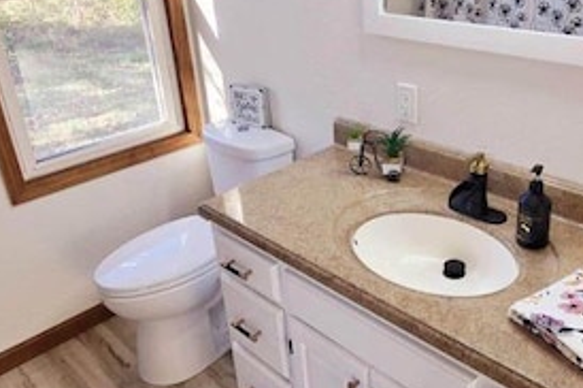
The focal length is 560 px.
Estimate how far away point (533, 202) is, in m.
1.21
